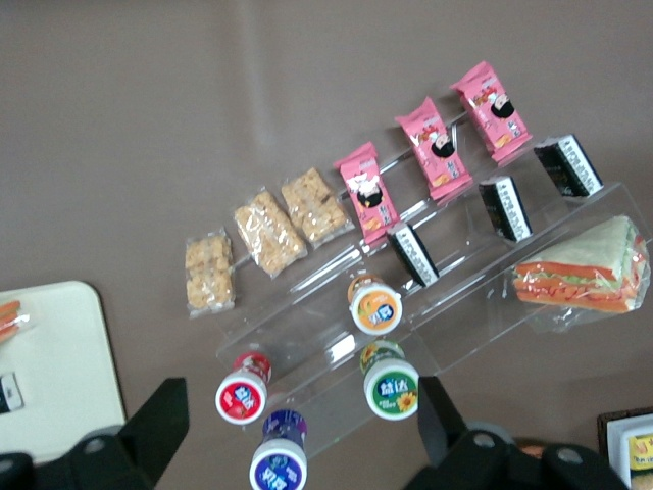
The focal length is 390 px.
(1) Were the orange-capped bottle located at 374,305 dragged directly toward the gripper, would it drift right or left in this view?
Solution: left
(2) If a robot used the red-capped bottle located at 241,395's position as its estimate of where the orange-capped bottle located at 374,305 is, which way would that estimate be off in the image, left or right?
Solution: left
